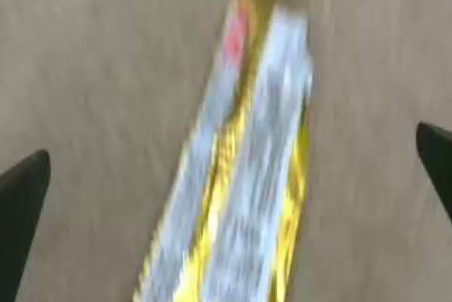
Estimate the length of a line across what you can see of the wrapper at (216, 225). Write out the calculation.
Real size ~ 6.4 cm
Opposite edges: (164, 208), (293, 250)
Apparent size = sqrt((293 - 164)**2 + (250 - 208)**2) = 136 px
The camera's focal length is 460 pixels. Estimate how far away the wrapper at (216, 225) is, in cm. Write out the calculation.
Distance = focal length * real size / apparent size = 460 * 6.4 / 136 = 21.6 cm
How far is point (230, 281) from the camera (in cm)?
21.1
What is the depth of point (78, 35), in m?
0.257
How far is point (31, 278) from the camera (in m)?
0.213
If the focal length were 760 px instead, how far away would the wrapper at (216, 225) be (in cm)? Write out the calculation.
Distance = focal length * real size / apparent size = 760 * 6.4 / 136 = 35.8 cm
